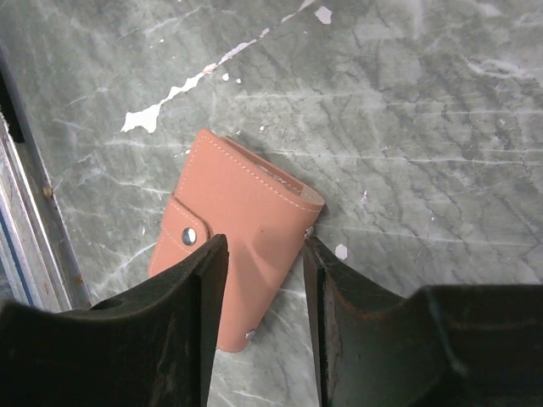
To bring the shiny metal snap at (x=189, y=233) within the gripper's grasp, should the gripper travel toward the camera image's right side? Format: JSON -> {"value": "no"}
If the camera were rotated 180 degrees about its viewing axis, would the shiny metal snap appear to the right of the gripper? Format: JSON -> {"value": "yes"}
